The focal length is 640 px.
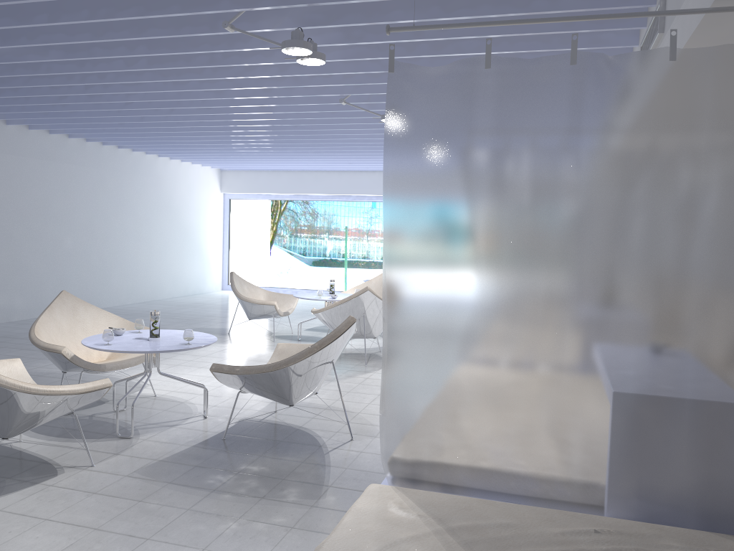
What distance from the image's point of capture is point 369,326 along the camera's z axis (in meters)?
6.28

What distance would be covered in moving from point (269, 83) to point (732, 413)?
437cm

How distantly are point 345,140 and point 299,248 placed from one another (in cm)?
621

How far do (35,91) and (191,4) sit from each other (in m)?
3.27

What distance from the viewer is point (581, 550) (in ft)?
5.58

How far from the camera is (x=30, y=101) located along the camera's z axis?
6457 mm

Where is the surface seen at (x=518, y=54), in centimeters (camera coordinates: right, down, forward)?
(105, -154, 442)

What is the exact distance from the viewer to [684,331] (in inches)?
79.6

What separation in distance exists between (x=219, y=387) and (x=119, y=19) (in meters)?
2.74

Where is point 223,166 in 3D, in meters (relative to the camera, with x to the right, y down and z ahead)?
(-2.80, -2.13, 12.47)

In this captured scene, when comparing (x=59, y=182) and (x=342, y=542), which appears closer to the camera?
(x=342, y=542)

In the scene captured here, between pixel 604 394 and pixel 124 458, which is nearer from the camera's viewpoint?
pixel 604 394

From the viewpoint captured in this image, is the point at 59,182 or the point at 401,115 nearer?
the point at 401,115

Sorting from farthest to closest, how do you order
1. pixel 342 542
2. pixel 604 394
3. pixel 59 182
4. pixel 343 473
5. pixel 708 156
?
pixel 59 182
pixel 343 473
pixel 604 394
pixel 708 156
pixel 342 542

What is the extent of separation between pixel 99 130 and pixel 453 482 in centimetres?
760

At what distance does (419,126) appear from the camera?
7.24 feet

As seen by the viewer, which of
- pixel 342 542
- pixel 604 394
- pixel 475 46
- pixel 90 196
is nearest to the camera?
pixel 342 542

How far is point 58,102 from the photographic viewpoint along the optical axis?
20.9 ft

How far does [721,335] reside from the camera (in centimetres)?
200

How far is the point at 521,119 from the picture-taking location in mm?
2142

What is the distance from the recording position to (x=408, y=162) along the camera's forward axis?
7.29ft

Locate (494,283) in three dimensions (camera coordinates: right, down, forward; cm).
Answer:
(44, 3, 217)

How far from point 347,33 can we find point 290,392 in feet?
7.42
